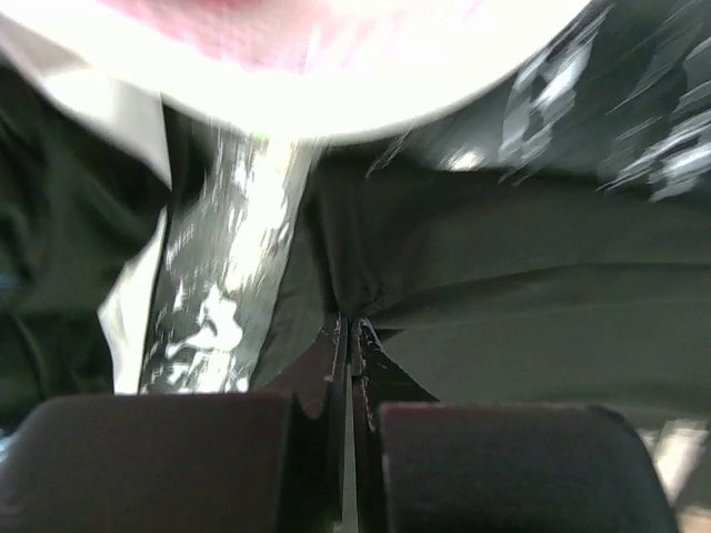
[request] Am I right that the spot at pixel (678, 108) is closer to the camera than the spot at pixel (422, 392), or not? Answer yes or no.
[reply] No.
[request] Report the depth value at the spot at pixel (226, 254).
[reply] I'd say 0.216 m.
[request] How far away from the viewer does the spot at pixel (3, 117) sit?
[reply] Somewhere near 0.136 m.
[request] Which of these is closer to the viewer: the spot at pixel (593, 301) or the spot at pixel (154, 136)?
[reply] The spot at pixel (154, 136) is closer.
[request] What is the distance between the camera and the spot at pixel (4, 356)?
[reply] Its depth is about 0.174 m.
